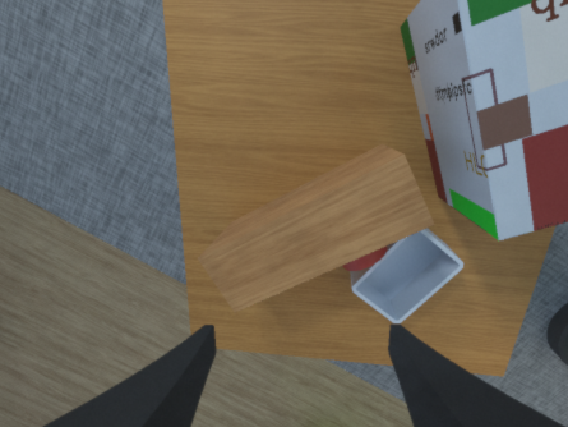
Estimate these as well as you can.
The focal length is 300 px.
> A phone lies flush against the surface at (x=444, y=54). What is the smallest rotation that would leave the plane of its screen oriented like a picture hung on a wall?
0 deg
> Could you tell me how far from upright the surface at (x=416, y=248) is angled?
90 deg
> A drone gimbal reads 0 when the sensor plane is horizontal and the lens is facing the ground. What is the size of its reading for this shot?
19 deg
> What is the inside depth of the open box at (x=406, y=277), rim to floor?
36 mm
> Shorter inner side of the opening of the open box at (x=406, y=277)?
54 mm
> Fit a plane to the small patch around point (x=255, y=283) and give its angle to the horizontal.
0 deg
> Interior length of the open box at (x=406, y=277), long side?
79 mm
